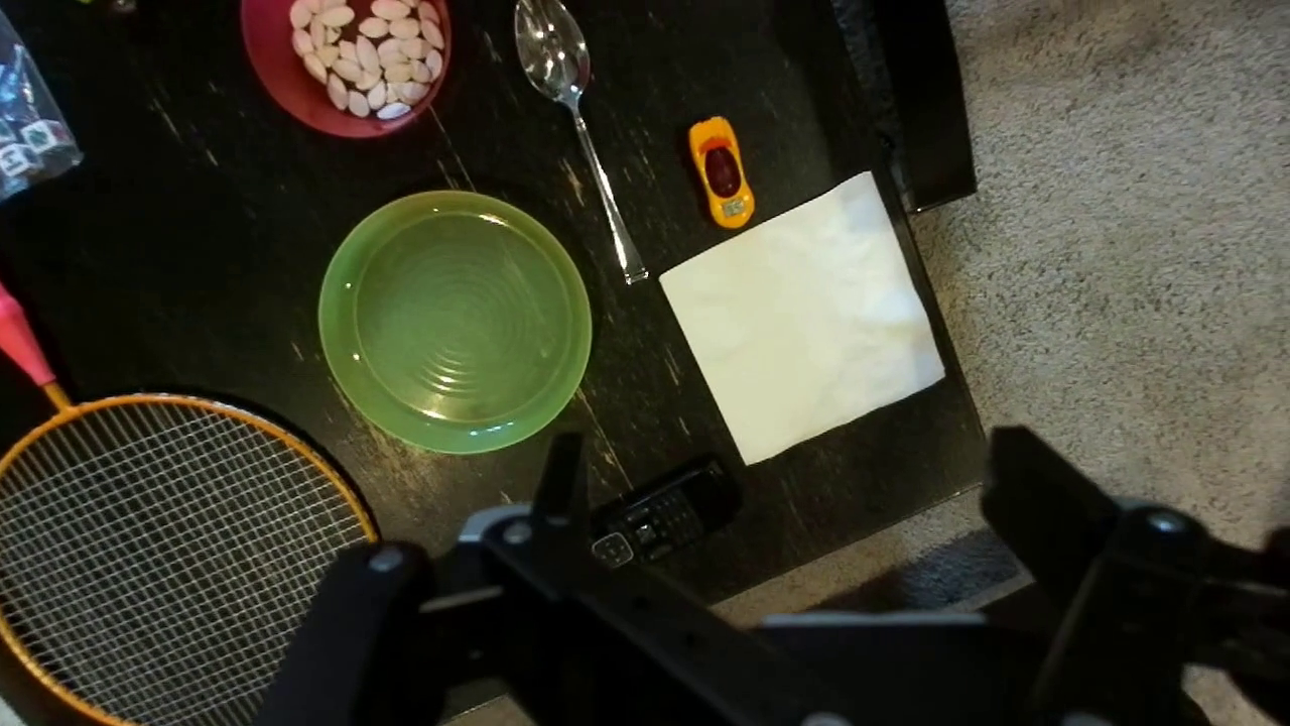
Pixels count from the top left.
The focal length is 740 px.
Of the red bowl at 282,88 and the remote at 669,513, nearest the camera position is the red bowl.
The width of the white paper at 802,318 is 167 mm.
